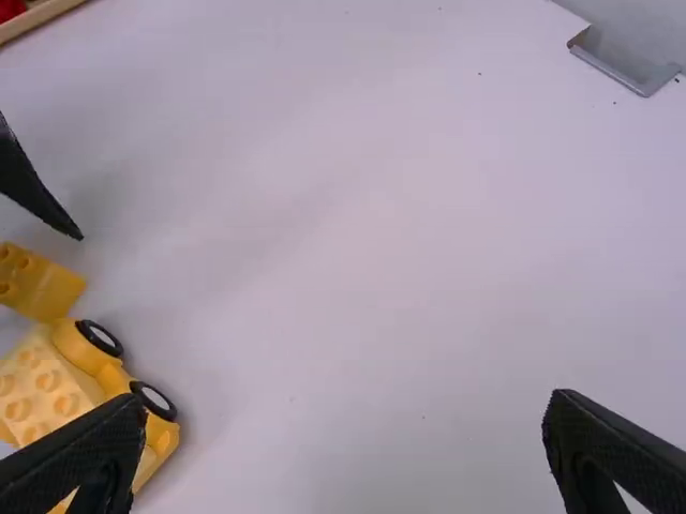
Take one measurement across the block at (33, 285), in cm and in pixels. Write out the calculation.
Physical size ≈ 3.2 cm
Edges: (20, 313), (46, 259)
Apparent size = √((46 − 20)² + (313 − 259)²) = 60 px
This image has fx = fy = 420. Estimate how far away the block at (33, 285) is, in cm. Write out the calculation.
Distance from the camera = focal length × physical size ÷ apparent size = 420 × 3.2 ÷ 60 = 22.4 cm
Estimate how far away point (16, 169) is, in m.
0.20
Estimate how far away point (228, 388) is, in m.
0.22
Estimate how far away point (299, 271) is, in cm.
23.7
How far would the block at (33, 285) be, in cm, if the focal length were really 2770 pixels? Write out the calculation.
Distance from the camera = focal length × physical size ÷ apparent size = 2770 × 3.2 ÷ 60 = 147.7 cm
